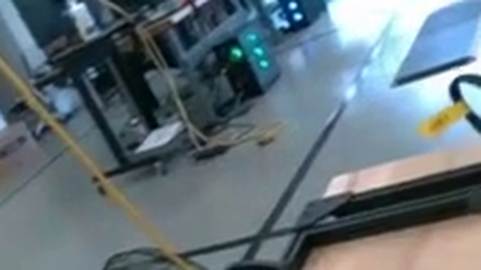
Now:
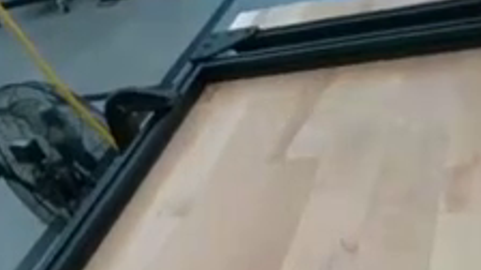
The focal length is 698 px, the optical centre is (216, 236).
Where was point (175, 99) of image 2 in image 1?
[284, 268]
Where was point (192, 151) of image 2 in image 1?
out of view
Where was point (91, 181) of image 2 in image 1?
out of view
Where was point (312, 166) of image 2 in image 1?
out of view
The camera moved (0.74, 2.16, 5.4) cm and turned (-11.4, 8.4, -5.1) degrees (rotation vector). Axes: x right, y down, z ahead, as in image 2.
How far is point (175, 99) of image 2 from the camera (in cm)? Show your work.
Same point in image 1: (284, 268)
Lens distortion: small
Corrected for the turn = (284, 268) rotated by (11.4, -8.4, 5.1) degrees = (185, 130)
Disparity in y = 130 - 99 = 31 px
Pixels from centre = 130 - 236 = -106 px
Depth = (focal length × move down - pixels from centre × move ahead) / disparity = (698 × 2.16 - (-106) × 5.4) / 31 = (1507.68 - (-572.4)) / 31 = 2080.08 / 31 = 67.1 cm
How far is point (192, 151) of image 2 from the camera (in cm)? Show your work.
Same point in image 1: out of view, so can't triangulate
Depth ≈ 61.7 cm
